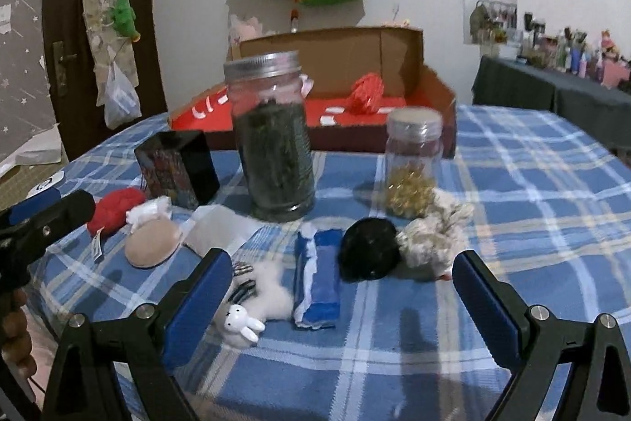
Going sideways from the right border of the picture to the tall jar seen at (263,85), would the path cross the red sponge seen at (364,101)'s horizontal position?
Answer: yes
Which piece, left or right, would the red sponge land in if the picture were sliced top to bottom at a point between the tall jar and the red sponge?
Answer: right
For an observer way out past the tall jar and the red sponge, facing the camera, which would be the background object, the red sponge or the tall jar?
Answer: the tall jar
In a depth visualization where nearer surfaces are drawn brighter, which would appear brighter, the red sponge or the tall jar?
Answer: the tall jar
